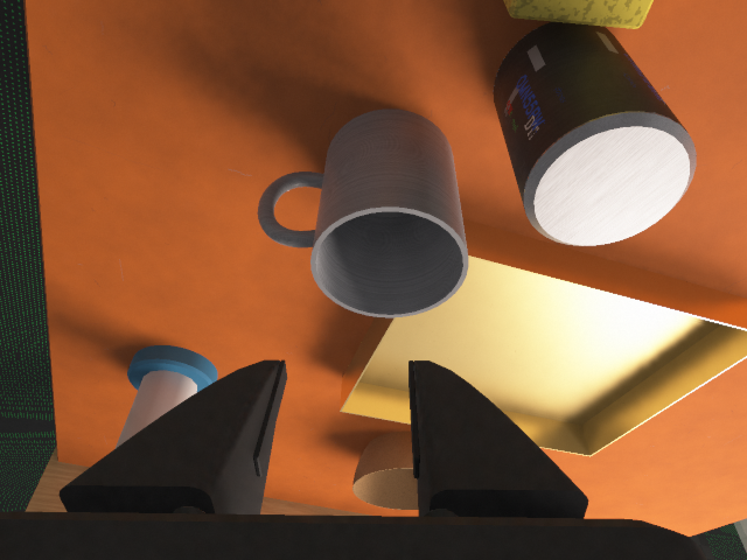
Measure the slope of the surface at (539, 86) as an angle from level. ~90 deg.
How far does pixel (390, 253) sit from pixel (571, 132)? ~6 inches.
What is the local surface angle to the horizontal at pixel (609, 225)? ~0 deg.
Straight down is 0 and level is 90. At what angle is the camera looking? ~47 deg.
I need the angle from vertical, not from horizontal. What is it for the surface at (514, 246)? ~0 deg.
